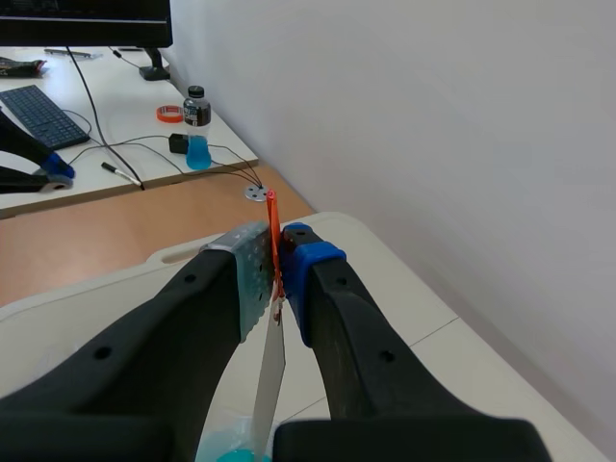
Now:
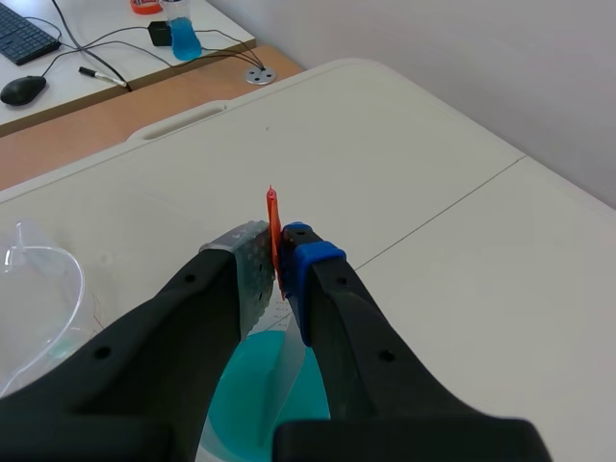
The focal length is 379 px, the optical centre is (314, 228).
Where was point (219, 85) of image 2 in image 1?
[222, 196]
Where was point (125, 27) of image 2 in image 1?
[149, 135]
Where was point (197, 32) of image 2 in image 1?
[210, 146]
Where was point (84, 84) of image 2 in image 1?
[104, 177]
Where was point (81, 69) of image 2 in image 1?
[103, 164]
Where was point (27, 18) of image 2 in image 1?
[64, 111]
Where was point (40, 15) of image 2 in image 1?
[77, 110]
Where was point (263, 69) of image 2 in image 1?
[261, 188]
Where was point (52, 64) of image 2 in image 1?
[79, 156]
